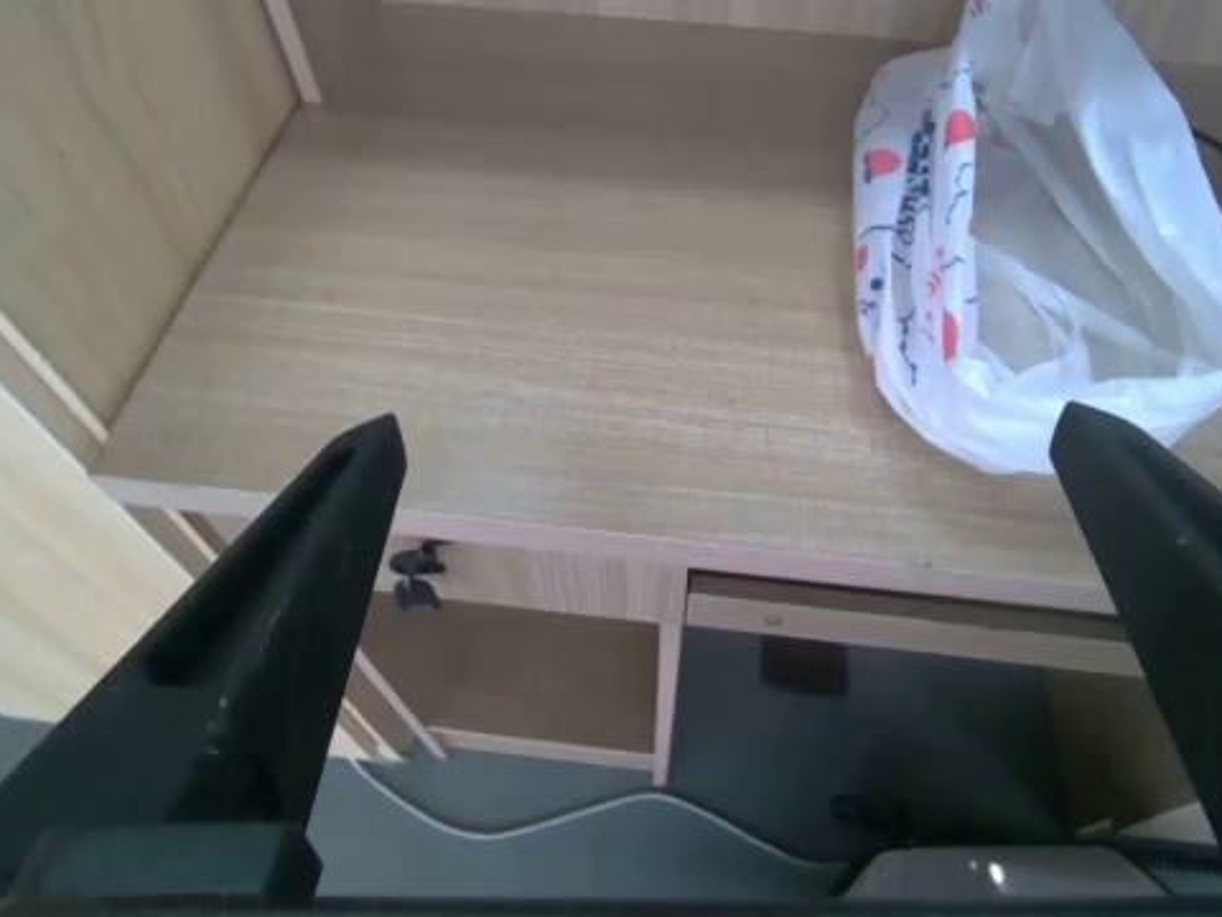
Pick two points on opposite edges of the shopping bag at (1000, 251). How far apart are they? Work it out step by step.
Real size ≈ 20.0 cm
Opposite edges: (856, 312), (1203, 166)
Size in the image = sqrt((1203 - 856)^2 + (312 - 166)^2) = 376 px
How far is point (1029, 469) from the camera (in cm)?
43.0
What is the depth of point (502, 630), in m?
1.021
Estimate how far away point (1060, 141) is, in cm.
54.2
